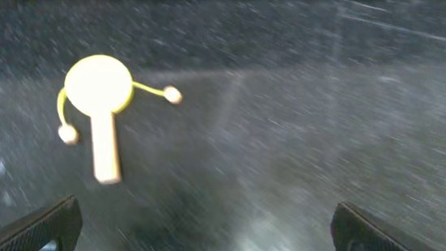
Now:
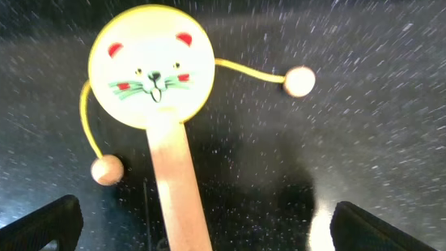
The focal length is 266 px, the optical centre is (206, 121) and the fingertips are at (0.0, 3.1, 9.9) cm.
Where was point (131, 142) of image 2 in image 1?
[82, 125]
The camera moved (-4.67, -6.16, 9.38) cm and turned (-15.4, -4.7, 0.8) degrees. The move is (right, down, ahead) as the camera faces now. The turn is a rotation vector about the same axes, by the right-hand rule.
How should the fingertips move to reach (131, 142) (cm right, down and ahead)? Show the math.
In image 1: (82, 125)
Lens distortion: small
With the camera's turn undone = (82, 125) rotated by (15.4, 4.7, -0.8) degrees = (104, 55)
Shift in y = 55 - 142 = -87 px
Pixels from centre = 55 - 121 = -66 px
Depth = (focal length * move down - pixels from centre * move ahead) / shift = (266 * (-6.16) - (-66) * 9.38) / (-87) = (-1638.56 - (-619.08)) / (-87) = -1019.48 / (-87) = 11.7 cm
Right of the camera = (x - centre x) * depth / focal length = (131 - 206) * 11.7 / 266 = -3.3 cm
Down from the camera = (y - centre y) * depth / focal length = (142 - 121) * 11.7 / 266 = 0.9 cm
Offset = (right, down, depth) - fingertips = (-3.3, 0.9, 11.7) - (0.0, 3.1, 9.9) = (-3.3, -2.2, 1.8) cm
Between the fingers? no
